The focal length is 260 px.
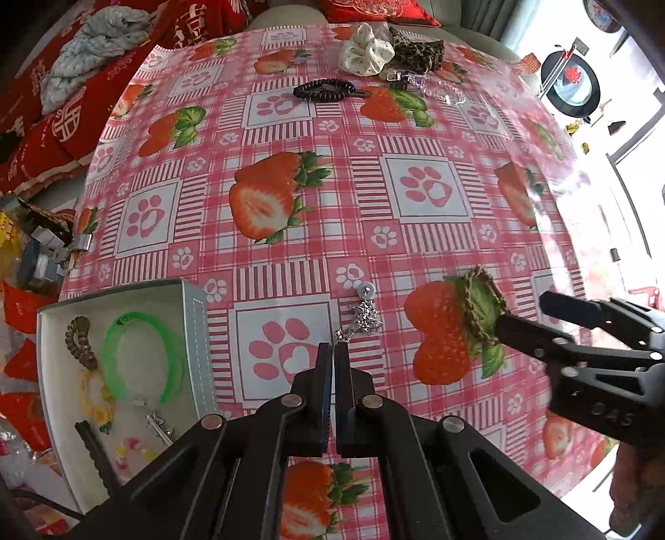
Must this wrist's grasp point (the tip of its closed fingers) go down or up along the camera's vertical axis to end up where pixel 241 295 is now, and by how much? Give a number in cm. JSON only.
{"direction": "up", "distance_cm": 2.7}

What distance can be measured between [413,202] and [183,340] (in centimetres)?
20.0

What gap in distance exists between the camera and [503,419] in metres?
0.152

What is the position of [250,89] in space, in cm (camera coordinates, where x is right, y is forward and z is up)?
(-9.8, 22.6, 23.0)

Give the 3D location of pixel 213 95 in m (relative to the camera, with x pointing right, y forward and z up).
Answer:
(-0.147, 0.223, 0.229)

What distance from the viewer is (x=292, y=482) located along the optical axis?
0.137 m

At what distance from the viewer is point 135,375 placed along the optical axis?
5.52 inches

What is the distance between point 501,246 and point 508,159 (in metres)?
0.124

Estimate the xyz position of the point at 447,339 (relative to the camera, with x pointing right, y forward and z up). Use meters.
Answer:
(0.080, 0.167, -0.040)

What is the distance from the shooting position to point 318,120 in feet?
0.688

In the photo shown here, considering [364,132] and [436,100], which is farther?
[436,100]

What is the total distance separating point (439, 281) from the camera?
0.177 meters

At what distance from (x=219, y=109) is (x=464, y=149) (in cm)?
26.5

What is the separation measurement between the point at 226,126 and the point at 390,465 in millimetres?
284

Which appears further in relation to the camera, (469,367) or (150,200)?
(150,200)

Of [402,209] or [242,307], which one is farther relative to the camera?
[402,209]

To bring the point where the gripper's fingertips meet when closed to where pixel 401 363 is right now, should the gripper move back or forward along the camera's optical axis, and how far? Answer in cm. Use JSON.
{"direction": "forward", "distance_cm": 3.1}

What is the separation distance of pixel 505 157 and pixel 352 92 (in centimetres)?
18.6

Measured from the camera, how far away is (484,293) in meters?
0.176

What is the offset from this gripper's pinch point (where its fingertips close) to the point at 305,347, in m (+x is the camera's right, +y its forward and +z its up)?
(-0.018, 0.031, -0.006)

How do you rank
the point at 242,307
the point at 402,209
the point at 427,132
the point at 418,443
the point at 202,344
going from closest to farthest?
the point at 418,443, the point at 202,344, the point at 242,307, the point at 402,209, the point at 427,132

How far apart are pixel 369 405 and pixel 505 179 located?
0.262 meters

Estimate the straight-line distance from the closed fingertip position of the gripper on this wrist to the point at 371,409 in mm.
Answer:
64

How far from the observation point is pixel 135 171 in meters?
0.192

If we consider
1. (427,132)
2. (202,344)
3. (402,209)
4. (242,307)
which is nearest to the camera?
(202,344)

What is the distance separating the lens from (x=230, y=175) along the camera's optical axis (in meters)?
0.191

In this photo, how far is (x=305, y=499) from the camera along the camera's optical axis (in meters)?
0.134
